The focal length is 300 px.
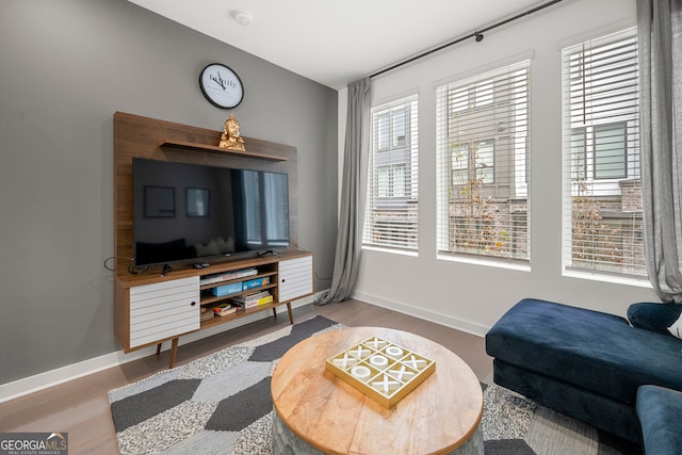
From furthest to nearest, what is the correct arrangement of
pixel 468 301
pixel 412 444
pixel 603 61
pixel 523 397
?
pixel 468 301 → pixel 603 61 → pixel 523 397 → pixel 412 444

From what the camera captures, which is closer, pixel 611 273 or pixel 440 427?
pixel 440 427

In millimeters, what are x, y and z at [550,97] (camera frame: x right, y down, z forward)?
(1549, -962, 2184)

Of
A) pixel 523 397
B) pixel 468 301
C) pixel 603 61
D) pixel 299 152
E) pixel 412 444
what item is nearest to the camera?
pixel 412 444

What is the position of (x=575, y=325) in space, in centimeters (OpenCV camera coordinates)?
(130, 54, 164)

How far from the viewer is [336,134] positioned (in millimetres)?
3748

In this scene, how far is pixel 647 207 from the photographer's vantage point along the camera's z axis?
5.80ft

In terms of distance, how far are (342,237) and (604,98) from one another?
254 centimetres

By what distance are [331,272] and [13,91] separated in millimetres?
3038

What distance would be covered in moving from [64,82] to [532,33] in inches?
131

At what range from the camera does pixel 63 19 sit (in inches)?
75.2

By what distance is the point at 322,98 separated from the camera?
359 cm

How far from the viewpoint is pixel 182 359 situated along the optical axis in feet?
7.18

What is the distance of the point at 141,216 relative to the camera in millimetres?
2018

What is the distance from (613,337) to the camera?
4.90 ft

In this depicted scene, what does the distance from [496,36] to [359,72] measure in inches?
54.5

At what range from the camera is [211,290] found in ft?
7.76

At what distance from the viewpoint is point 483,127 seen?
2588 millimetres

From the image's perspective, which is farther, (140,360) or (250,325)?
(250,325)

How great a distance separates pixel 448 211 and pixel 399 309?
1.16 m

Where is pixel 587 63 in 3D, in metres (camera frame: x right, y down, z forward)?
(1.74, -1.16, 2.09)

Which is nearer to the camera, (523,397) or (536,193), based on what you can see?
(523,397)

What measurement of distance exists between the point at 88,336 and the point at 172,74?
205cm
